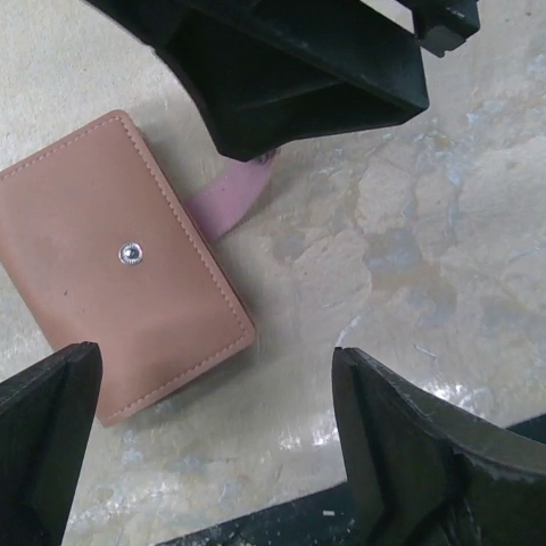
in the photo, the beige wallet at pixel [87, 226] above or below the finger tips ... above
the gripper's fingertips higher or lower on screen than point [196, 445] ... higher
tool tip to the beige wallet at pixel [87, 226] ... 0.077 m
